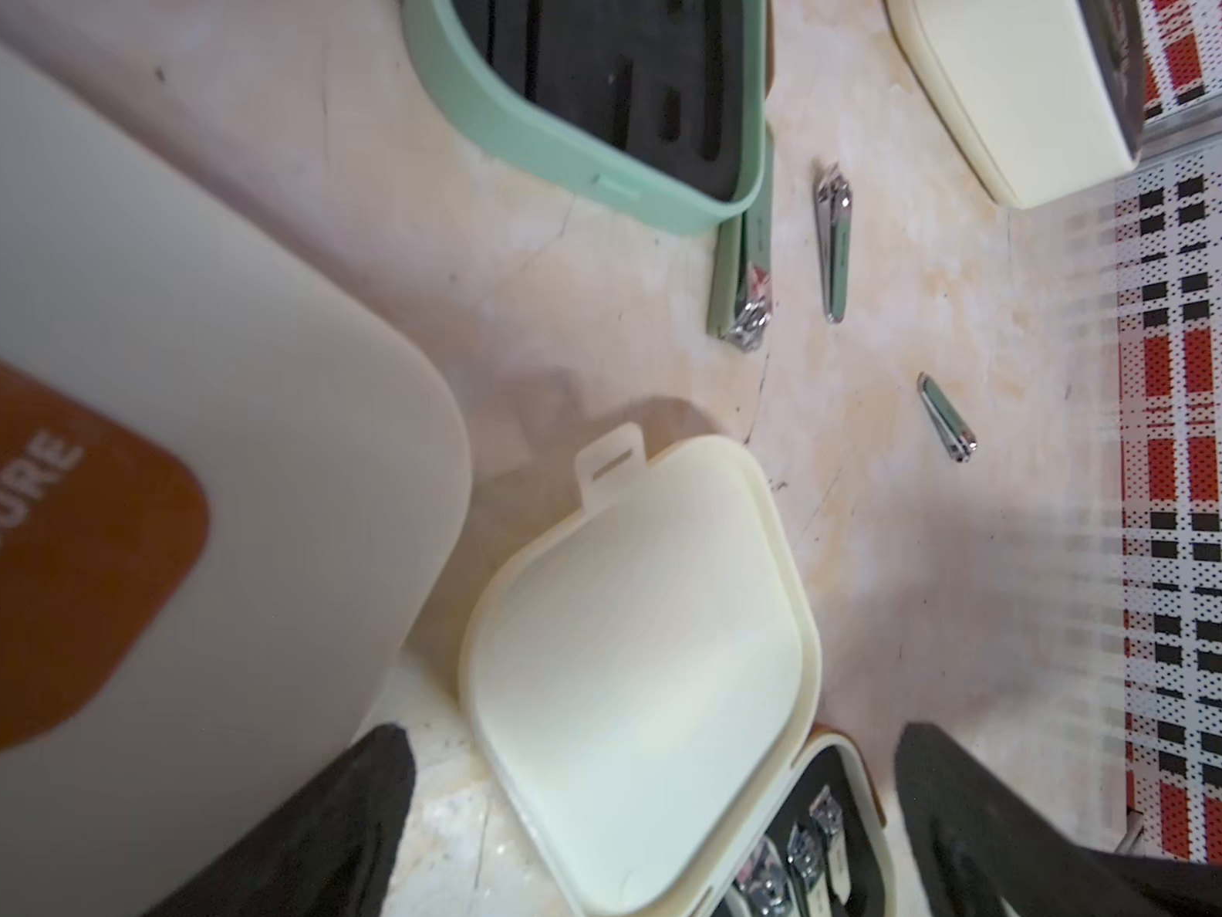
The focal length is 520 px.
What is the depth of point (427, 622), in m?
0.115
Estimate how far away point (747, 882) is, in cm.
15.9
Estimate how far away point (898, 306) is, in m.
0.259
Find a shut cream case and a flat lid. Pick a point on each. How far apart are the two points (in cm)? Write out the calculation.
Shut cream case: at (1037, 109), depth ≈ 27.3 cm
Flat lid: at (639, 641), depth ≈ 15.0 cm
Difference across the image ≈ 30.4 cm
Depth difference = 27.3 - 15.0 = 12.3 cm
Straight-line distance = √(difference across the image² + depth difference²) = √(30.4² + 12.3²) = 32.8 cm
